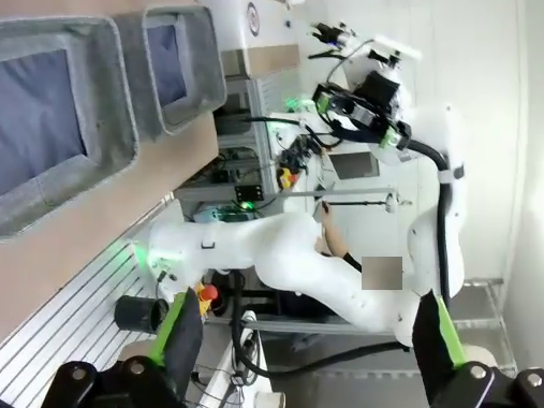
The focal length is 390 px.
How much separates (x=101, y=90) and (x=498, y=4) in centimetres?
289.5

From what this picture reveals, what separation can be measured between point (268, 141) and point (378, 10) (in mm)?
1547

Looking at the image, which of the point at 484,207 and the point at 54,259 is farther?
the point at 484,207

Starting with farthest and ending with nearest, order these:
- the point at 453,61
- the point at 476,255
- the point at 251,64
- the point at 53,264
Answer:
the point at 476,255, the point at 453,61, the point at 251,64, the point at 53,264

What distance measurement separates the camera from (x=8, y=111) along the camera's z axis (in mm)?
444

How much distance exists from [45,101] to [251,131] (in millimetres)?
1245

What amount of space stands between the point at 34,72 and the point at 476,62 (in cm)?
286.1

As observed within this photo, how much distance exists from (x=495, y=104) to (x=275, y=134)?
6.184 feet

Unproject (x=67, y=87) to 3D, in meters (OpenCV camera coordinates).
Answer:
(-0.313, -0.178, 0.521)

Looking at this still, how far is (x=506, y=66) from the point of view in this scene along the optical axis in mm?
2425

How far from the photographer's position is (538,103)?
7.633 ft

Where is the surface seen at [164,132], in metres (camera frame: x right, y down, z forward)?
(-0.182, -0.121, 0.635)

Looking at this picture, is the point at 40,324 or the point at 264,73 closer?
the point at 40,324

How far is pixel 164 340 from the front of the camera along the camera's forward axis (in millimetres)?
117

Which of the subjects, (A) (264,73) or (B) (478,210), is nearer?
(A) (264,73)

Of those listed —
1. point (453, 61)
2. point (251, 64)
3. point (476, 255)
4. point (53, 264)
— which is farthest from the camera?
point (476, 255)

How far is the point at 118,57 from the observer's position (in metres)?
0.510

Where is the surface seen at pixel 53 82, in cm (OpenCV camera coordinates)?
(-33.0, -18.4, 50.4)

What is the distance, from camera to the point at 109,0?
60.2 cm

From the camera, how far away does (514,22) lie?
7.497 feet

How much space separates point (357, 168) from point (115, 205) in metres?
1.992

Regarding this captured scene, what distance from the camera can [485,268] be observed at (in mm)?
3052

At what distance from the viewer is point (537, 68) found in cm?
226.4
